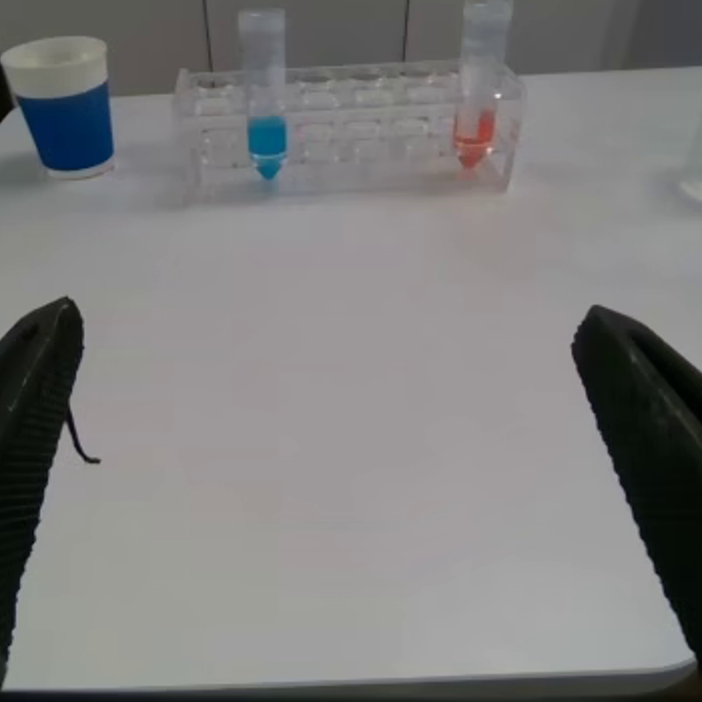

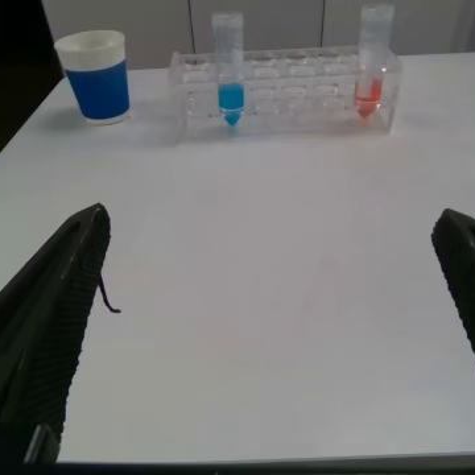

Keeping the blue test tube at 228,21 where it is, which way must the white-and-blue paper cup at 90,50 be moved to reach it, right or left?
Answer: Right.
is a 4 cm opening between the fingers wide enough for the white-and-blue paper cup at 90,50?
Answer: No.
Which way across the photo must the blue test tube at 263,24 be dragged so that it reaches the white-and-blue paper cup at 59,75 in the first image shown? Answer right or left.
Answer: Left.
